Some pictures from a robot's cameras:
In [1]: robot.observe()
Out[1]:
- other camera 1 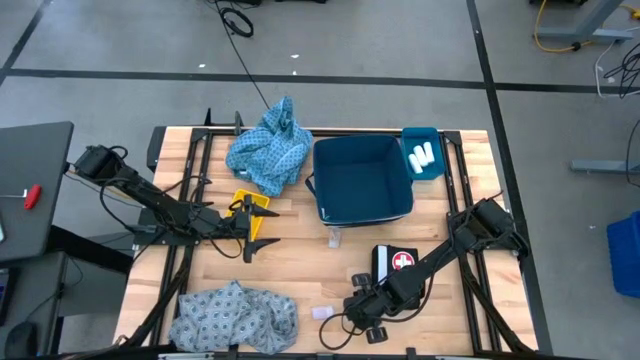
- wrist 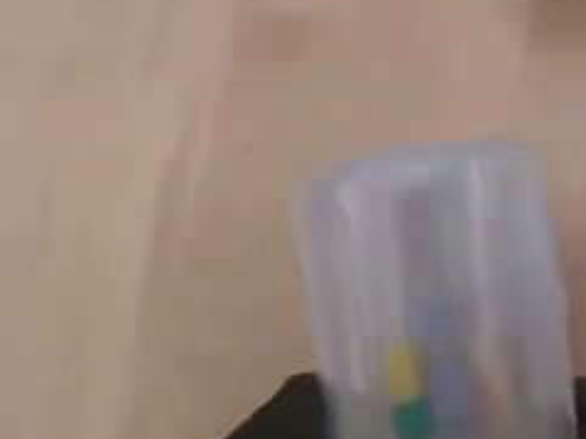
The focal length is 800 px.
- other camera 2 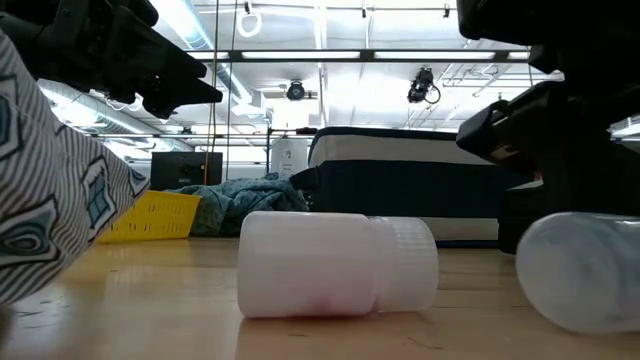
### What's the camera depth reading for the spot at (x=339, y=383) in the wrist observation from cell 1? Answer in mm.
93 mm.

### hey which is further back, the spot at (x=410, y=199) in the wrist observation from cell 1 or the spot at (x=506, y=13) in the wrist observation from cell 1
The spot at (x=506, y=13) in the wrist observation from cell 1.

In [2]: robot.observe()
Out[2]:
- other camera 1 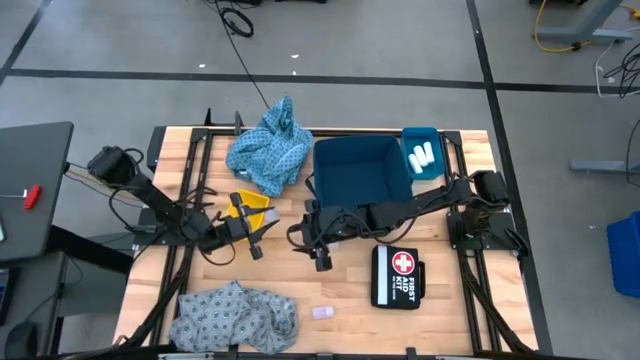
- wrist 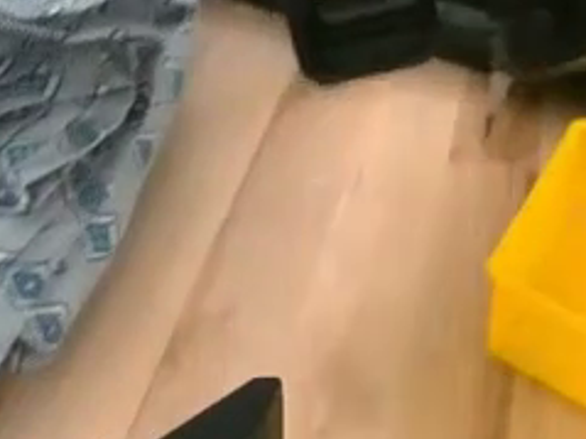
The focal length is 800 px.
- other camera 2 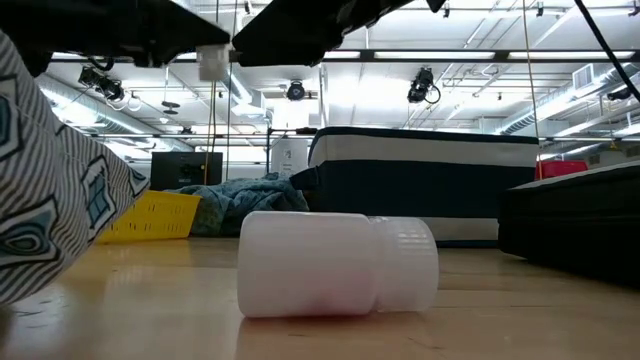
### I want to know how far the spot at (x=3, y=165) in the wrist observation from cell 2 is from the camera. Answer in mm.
268 mm.

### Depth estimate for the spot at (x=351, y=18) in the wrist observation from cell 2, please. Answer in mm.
165 mm.

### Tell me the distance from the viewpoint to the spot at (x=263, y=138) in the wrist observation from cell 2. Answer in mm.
393 mm.

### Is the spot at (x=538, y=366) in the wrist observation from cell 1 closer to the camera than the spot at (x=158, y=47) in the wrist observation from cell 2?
Yes.

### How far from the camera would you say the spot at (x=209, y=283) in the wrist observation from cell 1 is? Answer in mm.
128 mm.

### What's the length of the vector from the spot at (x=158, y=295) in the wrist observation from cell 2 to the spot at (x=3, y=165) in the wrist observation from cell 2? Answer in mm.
85 mm.

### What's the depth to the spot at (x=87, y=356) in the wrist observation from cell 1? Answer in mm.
132 mm.

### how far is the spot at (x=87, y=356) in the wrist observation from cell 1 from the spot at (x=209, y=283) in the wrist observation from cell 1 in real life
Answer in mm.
24 mm.

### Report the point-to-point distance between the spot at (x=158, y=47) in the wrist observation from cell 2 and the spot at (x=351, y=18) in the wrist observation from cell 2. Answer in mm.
151 mm.

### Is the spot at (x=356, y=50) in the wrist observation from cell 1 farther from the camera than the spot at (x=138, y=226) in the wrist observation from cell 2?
No.

